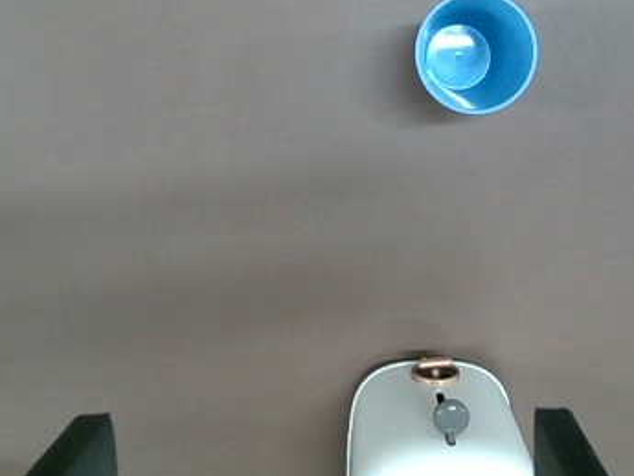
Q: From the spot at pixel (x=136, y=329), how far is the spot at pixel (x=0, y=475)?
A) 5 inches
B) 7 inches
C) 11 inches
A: B
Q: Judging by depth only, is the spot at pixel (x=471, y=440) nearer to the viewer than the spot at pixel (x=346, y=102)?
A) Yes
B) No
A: A
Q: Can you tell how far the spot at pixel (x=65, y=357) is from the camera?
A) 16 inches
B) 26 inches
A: B
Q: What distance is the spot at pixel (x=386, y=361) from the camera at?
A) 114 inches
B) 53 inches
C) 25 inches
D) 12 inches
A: C
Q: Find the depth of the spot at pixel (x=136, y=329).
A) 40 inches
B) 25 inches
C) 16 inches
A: B
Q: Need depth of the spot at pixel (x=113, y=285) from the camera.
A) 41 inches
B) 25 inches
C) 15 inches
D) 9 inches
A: B
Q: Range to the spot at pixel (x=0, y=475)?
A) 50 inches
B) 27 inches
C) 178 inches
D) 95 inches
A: B
